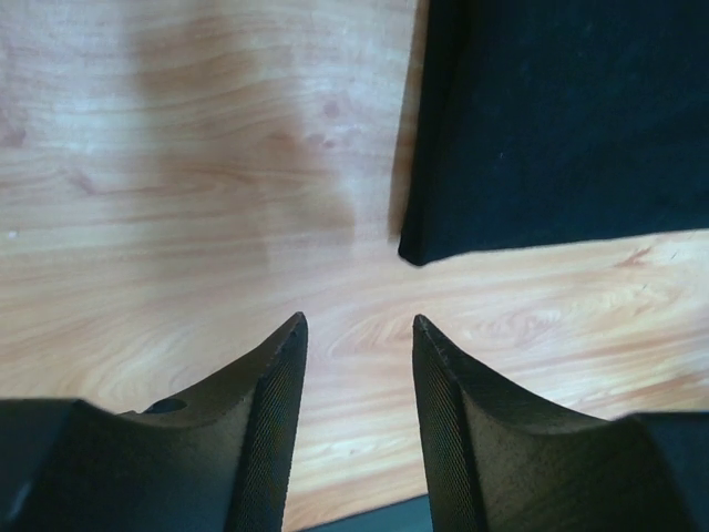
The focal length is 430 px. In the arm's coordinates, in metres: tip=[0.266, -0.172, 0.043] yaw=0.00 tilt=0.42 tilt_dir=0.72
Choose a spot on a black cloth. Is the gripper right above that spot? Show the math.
Black cloth: pixel (565, 111)
Spot straight below the gripper: (332, 275)
Error right in the image: about 0.089 m
Error up in the image: about 0.061 m
Image right, in the arm's axes = (cos(yaw), sin(yaw)) = (cos(0.00), sin(0.00)) = (1.000, 0.000)
Image up, in the arm's axes = (-sin(yaw), cos(yaw)) = (0.000, 1.000)
Move = error right * image right + error up * image up = 0.089 * (1.000, 0.000) + 0.061 * (0.000, 1.000) = (0.089, 0.061) m
Goal = tip + move = (0.266, -0.172) + (0.089, 0.061) = (0.355, -0.111) m
Distance to move = sqrt(0.089^2 + 0.061^2) = 0.108 m
Lined up (within 0.02 m)? 0.108 >= 0.02, so no
